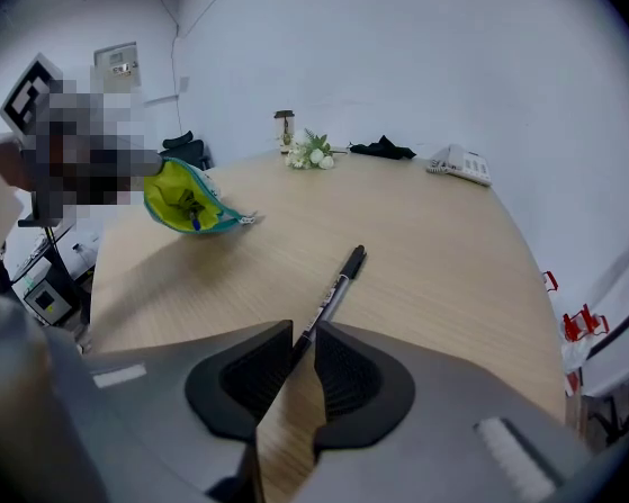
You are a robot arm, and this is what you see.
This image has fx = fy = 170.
Quick check: how far is point (361, 100) from the dark cloth seen at (382, 150)?
=> ~0.284 meters
which one is more distant point (307, 303) or the dark cloth seen at (382, 150)
=> The dark cloth seen at (382, 150) is further away.
what depth is point (361, 100) at
=> Roughly 0.611 meters from the viewpoint.
